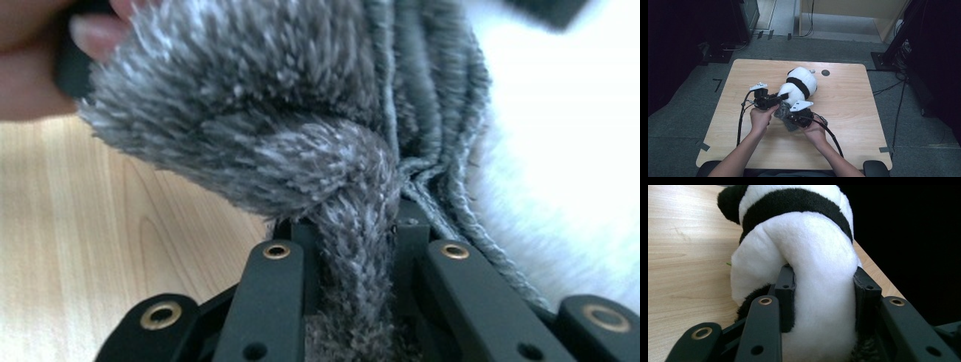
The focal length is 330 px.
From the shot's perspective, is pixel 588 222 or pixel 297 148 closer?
pixel 297 148

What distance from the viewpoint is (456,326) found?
0.185ft

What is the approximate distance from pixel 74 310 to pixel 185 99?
155 millimetres

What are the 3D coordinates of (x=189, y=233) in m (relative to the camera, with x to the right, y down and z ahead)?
(-0.073, 0.030, 0.185)

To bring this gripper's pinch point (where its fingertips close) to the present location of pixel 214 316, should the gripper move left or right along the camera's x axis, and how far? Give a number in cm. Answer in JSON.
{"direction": "left", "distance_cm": 3.0}

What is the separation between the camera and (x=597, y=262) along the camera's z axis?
0.577 ft

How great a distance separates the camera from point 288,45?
0.07 meters

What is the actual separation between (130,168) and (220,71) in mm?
178

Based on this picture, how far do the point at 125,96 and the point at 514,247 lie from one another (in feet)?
0.64

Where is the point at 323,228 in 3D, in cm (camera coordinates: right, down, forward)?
(0.1, 1.1, 7.8)

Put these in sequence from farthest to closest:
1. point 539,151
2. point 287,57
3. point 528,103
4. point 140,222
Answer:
point 528,103 > point 539,151 > point 140,222 > point 287,57

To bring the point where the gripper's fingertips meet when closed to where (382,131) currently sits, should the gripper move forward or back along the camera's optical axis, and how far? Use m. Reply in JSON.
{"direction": "back", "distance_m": 0.028}

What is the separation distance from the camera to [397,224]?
0.08m

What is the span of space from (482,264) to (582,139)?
0.22m

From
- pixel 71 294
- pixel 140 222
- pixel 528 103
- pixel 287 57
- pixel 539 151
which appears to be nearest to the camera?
pixel 287 57

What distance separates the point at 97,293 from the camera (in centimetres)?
16.5

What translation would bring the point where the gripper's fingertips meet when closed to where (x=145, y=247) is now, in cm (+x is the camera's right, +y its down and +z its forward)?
(-10.4, 3.0, 6.7)

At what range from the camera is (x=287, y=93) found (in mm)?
71

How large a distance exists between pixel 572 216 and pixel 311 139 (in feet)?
0.64

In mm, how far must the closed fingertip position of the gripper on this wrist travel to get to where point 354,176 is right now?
38

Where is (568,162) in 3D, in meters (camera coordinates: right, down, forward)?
(0.164, -0.012, 0.214)

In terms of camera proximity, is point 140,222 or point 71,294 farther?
point 140,222

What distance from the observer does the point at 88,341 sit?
15.2cm

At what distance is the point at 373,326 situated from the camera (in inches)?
3.23

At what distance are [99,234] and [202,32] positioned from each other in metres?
0.17

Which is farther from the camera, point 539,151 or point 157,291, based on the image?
point 539,151

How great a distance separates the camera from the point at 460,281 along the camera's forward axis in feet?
0.20
